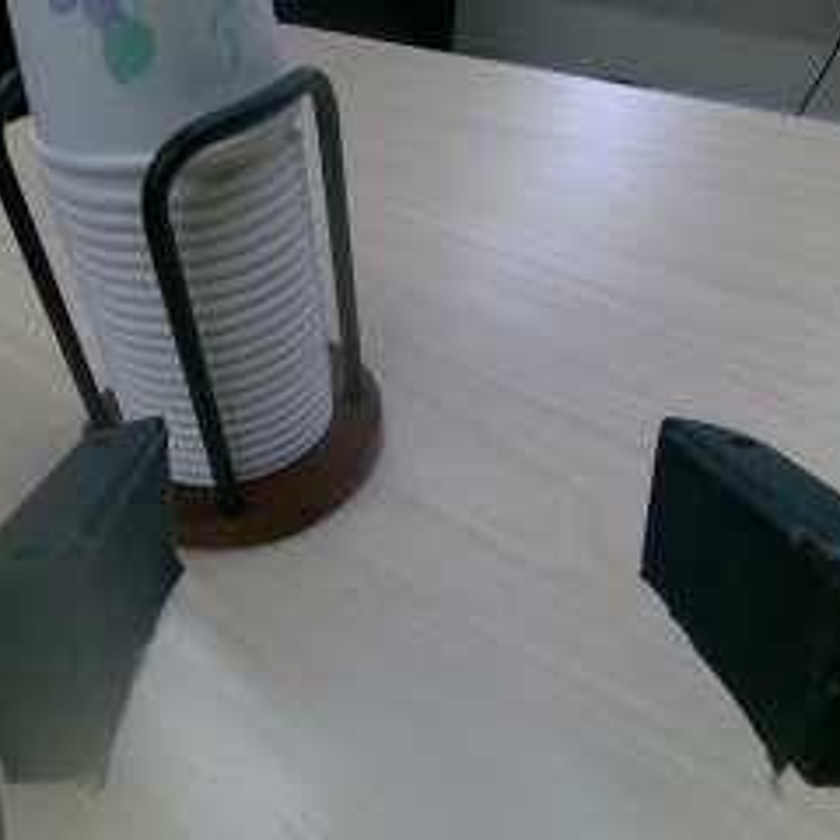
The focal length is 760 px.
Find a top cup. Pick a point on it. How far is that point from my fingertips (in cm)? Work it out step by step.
Where the fingertips would meet: at (401, 463), depth ≈ 11.2 cm
Top cup: at (134, 64), depth ≈ 16.7 cm
Forward = object depth − fingertip depth = 16.7 − 11.2 = 5.5 cm
Right of the fingertips ≈ -5.5 cm
Down from the fingertips ≈ -8.5 cm
Straight-line distance = √(forward² + right² + down²) = √(5.5² + (-5.5)² + (-8.5)²) = 11.5 cm
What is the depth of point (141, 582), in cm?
8.7
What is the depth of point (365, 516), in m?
0.25
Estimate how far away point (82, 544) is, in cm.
7.3
